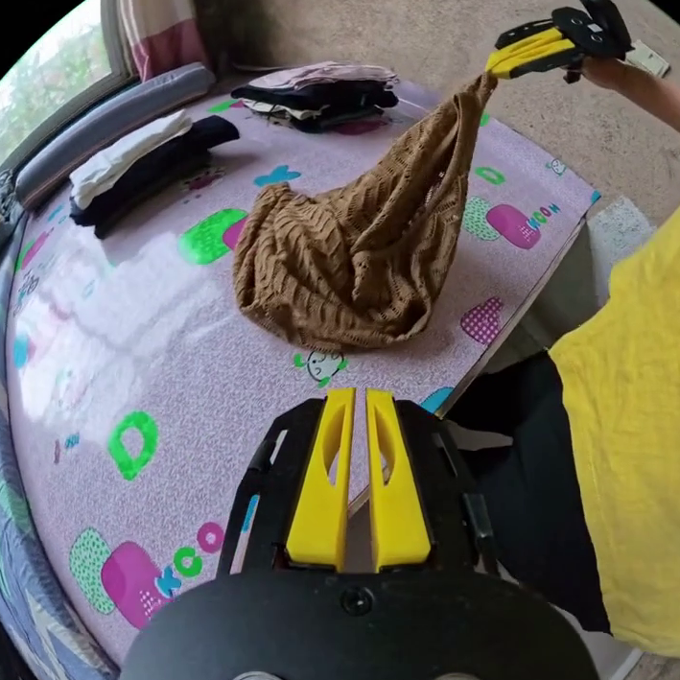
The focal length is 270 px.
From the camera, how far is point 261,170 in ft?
1.864

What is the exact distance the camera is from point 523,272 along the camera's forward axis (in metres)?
0.447

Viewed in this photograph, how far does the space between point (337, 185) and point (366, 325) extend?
0.363 metres

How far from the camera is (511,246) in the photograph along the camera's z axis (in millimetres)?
476

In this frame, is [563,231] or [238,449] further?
[563,231]

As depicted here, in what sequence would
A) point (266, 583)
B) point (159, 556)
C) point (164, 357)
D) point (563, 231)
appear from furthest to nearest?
point (563, 231) → point (164, 357) → point (159, 556) → point (266, 583)

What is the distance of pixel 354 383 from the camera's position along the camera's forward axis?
34.2cm

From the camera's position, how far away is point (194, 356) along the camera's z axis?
0.361m

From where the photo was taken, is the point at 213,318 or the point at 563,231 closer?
the point at 213,318

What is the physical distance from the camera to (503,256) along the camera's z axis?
46.1 centimetres

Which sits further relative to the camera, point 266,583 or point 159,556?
point 159,556

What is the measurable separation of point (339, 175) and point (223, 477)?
0.604 meters

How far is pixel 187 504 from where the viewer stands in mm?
271

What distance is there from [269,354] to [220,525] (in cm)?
23.0

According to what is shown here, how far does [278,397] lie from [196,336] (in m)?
0.163

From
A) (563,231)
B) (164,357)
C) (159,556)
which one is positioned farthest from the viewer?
(563,231)

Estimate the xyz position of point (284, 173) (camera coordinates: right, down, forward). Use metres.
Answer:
(-0.130, -0.380, 0.559)

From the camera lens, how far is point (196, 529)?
257 millimetres

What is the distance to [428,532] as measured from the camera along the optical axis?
0.056 m

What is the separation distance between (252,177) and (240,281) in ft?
1.089

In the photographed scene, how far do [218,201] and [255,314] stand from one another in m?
0.338

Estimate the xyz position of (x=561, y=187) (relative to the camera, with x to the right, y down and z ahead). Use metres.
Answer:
(0.645, -0.513, 0.593)

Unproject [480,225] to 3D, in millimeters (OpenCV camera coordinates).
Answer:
(278, -248, 496)
